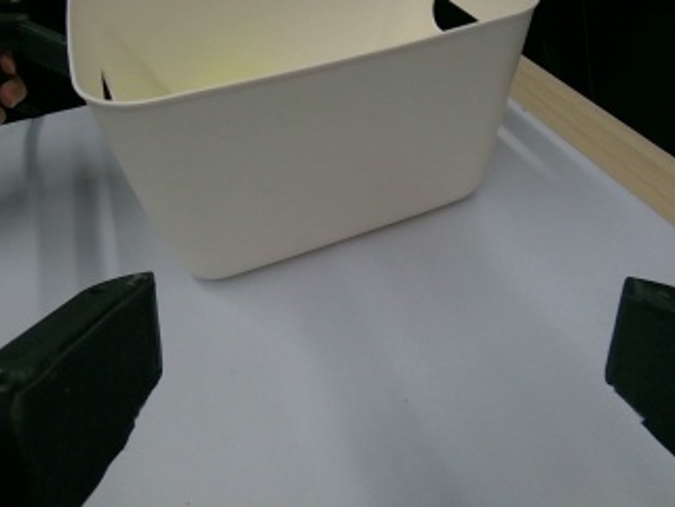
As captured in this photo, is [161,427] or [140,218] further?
[140,218]

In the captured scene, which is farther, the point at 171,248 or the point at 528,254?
the point at 528,254

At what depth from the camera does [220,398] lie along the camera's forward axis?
0.265m

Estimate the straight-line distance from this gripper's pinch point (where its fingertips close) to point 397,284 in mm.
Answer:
202

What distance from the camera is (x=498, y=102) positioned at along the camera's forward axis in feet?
0.952

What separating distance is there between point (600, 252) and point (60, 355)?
343 millimetres

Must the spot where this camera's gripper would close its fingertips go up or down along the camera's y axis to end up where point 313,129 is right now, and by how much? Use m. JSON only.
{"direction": "up", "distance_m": 0.072}

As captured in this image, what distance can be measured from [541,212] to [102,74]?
1.063 ft

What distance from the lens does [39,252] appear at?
34.5cm

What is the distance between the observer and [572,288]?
0.996ft

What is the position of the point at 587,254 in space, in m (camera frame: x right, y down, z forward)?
(0.176, 0.001, 0.321)

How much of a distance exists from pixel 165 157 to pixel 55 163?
25.3cm

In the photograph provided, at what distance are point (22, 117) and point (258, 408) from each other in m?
0.408

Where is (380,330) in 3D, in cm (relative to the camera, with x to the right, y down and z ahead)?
(2.7, 4.8, 28.9)

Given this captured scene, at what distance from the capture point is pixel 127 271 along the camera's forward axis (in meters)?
0.331

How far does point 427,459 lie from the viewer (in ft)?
0.779

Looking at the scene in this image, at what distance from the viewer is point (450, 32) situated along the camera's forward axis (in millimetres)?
233

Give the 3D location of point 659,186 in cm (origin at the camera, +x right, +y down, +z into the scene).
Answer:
(27.8, -5.7, 39.3)

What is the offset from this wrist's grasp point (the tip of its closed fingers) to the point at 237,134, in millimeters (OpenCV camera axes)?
(-59, -66, 117)

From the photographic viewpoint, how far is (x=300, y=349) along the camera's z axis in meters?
0.283

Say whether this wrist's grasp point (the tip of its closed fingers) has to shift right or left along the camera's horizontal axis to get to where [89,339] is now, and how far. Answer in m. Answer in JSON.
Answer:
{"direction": "left", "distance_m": 0.045}

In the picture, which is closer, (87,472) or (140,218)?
(87,472)

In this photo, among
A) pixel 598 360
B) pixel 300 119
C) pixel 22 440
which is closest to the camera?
pixel 22 440

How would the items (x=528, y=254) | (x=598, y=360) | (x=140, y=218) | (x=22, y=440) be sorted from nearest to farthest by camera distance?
1. (x=22, y=440)
2. (x=598, y=360)
3. (x=528, y=254)
4. (x=140, y=218)

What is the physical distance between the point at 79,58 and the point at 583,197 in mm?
356

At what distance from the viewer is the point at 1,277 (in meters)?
0.330

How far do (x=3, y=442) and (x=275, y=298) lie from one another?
255mm
